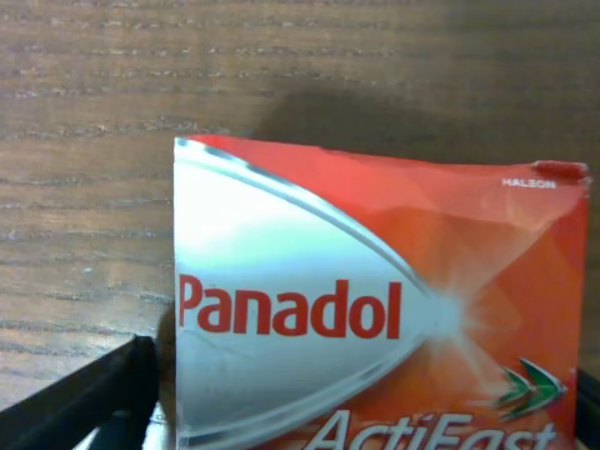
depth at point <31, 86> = 4.2 in.
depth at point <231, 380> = 2.5 in.
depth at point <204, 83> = 4.0 in.
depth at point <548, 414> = 2.4 in.
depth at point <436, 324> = 2.5 in.
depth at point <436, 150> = 3.8 in.
